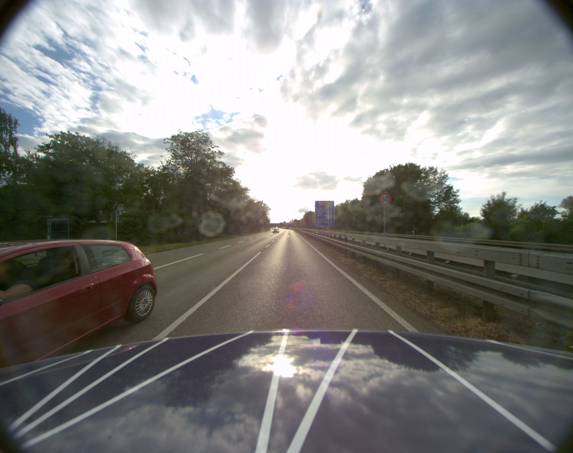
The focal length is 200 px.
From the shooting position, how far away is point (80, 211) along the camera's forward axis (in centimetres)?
2583

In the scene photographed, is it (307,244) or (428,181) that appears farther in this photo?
(428,181)

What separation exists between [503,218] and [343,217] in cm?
4018

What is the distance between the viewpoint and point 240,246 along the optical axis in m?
17.8

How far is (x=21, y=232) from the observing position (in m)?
21.0

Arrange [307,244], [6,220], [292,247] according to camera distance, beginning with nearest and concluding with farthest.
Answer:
[292,247], [307,244], [6,220]

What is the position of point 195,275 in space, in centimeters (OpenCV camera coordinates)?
(-335, 171, 735)

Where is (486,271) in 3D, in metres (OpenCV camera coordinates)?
(2.87, 0.61, 2.90)

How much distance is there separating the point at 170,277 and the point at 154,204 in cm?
4920

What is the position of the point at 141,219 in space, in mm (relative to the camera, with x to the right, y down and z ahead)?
(-14100, -899, 19457)

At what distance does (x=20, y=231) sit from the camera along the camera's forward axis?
2097 cm

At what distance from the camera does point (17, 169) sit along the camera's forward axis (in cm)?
1948

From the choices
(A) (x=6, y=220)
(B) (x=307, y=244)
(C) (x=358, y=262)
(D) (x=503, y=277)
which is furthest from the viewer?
(A) (x=6, y=220)

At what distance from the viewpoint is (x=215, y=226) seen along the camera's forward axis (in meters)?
36.7

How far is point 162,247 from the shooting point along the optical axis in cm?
1901

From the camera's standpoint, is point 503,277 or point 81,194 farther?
point 81,194

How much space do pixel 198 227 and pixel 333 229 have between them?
52360 millimetres

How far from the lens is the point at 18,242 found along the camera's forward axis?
68.4ft

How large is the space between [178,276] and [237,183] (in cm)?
3677

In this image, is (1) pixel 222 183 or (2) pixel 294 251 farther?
(1) pixel 222 183

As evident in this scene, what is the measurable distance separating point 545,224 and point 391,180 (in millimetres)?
16710

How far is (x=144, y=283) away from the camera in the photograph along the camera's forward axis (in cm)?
357

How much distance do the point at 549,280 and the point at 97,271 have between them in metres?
5.86
